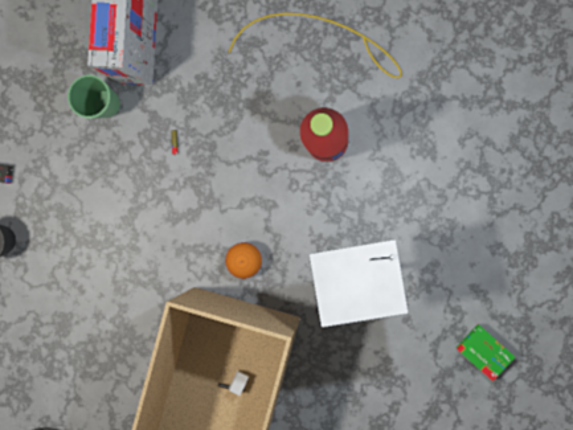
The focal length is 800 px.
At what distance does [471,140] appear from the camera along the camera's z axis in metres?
1.404

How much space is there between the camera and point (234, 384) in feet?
4.617

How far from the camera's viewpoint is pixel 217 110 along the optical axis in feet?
4.718

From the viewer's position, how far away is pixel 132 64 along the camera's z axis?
1310mm

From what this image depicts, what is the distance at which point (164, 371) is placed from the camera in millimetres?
1349

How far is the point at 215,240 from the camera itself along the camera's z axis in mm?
1442

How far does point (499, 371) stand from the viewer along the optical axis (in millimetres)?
1379

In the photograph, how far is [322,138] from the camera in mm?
1174

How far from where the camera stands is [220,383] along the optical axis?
144.2 cm
